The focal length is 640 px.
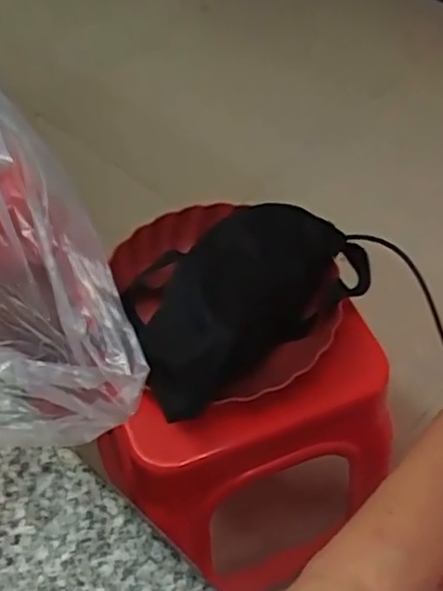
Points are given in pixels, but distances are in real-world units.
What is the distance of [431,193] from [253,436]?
5.094 ft

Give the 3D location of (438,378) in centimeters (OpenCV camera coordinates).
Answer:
(39.9, 15.3, 115.3)

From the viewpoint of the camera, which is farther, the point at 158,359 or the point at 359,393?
the point at 359,393

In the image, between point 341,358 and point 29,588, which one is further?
point 341,358

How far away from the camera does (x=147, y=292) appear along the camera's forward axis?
2.232 ft

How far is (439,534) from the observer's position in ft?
0.89

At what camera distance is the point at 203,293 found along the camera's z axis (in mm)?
561

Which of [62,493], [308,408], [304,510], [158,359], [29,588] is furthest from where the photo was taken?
[304,510]

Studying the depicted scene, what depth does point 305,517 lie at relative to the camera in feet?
3.32

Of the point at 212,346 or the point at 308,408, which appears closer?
the point at 212,346

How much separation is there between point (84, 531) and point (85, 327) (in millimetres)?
100

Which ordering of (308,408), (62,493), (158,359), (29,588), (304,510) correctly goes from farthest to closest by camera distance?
(304,510) > (308,408) > (158,359) > (62,493) > (29,588)

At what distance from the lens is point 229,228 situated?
607 mm

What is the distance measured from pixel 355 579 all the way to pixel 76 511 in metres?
0.14

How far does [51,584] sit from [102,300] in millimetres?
135

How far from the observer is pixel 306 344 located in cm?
64.8

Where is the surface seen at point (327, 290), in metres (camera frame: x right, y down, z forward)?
(0.106, -0.004, 0.640)

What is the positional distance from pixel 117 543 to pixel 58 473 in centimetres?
5.0

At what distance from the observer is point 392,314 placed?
116.9 cm

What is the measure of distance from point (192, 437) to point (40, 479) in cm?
27.7

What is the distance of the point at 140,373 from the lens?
29.3cm

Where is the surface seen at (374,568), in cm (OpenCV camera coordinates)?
(5.9, 10.5, 23.4)

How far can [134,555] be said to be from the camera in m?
0.29
